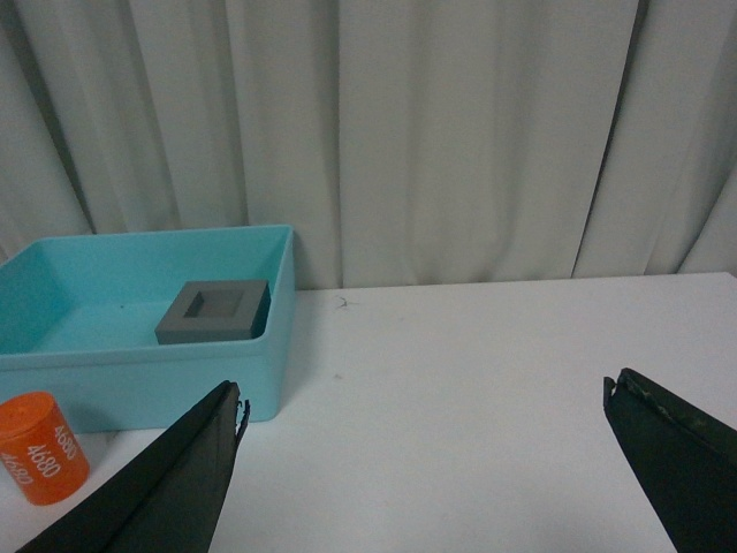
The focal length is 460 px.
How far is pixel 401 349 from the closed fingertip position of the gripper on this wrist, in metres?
0.425

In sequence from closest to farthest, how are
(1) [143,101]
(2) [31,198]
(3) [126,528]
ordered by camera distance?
(3) [126,528] → (1) [143,101] → (2) [31,198]

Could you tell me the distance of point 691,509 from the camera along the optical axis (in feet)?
0.257

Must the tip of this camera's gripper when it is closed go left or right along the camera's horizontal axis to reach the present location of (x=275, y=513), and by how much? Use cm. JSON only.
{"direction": "left", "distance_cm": 8.1}

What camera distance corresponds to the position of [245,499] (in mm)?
365

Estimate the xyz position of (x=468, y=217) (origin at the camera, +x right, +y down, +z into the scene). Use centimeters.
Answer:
(12.6, -8.3, 58.9)

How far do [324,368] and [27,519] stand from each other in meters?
0.276

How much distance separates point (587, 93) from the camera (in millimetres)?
489

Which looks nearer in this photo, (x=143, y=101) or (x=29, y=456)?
(x=29, y=456)

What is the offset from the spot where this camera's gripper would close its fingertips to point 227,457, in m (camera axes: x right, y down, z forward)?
(-0.037, 0.013, -0.008)

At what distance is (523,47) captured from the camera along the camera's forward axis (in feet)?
1.578

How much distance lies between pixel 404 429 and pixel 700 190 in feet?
1.619

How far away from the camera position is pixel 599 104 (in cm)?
49.3

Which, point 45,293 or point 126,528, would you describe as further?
point 45,293

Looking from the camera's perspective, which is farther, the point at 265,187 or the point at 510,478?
the point at 265,187

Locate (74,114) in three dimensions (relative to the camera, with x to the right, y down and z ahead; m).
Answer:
(-0.329, -0.187, 0.505)

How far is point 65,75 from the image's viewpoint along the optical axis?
482 mm

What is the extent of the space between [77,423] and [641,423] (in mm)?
467

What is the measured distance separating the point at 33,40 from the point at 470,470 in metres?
0.601

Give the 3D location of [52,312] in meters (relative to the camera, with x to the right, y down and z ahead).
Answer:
(-0.395, 0.038, 0.565)

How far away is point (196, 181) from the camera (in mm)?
538

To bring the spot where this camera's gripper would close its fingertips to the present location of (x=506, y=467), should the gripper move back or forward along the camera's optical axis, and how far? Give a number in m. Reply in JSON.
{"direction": "forward", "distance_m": 0.286}

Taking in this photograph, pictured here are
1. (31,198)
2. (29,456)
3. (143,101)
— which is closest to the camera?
(29,456)

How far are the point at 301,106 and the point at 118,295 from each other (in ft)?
1.139

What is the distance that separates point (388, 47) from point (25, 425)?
45.2 centimetres

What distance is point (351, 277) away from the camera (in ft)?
2.053

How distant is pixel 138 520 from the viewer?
2.53 inches
